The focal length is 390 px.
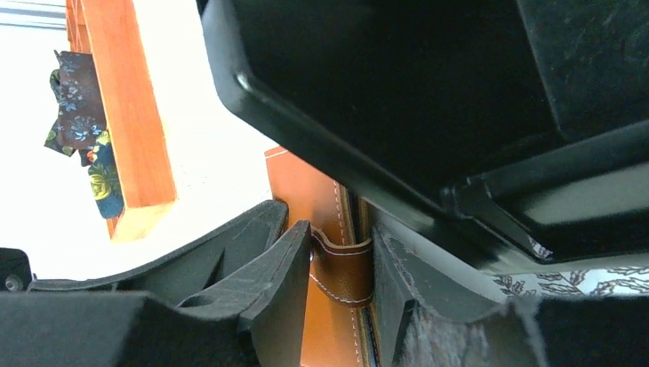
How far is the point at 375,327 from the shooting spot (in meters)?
0.14

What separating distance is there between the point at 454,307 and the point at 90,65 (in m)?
0.44

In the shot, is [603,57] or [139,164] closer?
[603,57]

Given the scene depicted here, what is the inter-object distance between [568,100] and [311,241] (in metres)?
0.10

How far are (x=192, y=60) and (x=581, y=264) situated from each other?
0.986ft

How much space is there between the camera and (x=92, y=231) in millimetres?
601

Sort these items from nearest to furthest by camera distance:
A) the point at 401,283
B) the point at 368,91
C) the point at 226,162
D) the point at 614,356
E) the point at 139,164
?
the point at 614,356 → the point at 368,91 → the point at 401,283 → the point at 226,162 → the point at 139,164

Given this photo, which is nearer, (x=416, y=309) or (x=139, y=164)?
(x=416, y=309)

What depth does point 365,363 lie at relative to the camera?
14.5 centimetres

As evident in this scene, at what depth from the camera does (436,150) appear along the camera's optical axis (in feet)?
0.21

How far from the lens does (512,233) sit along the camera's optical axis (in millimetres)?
63

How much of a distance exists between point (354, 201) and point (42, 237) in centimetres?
59.5

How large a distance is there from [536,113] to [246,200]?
19.9 cm

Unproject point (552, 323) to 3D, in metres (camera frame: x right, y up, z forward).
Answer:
(0.019, -0.012, 0.031)

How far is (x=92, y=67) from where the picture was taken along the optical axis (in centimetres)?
39.7

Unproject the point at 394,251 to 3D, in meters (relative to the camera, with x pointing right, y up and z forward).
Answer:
(0.020, -0.019, 0.108)

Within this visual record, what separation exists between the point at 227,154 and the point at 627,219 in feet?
0.81

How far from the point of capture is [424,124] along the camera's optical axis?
0.212ft

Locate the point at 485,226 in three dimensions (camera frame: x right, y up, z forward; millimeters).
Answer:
(27, -7, 62)

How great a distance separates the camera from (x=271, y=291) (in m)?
0.08

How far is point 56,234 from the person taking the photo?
0.58 meters

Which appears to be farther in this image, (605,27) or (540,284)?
(540,284)

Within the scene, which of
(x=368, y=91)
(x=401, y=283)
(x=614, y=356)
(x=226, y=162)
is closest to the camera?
(x=614, y=356)
